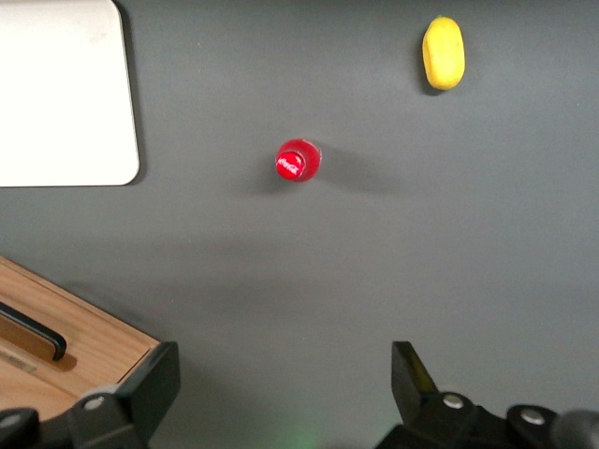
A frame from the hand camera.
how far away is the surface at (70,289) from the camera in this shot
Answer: It's about 612mm away.
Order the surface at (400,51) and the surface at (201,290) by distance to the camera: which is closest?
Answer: The surface at (400,51).
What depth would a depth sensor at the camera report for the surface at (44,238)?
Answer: 593mm.
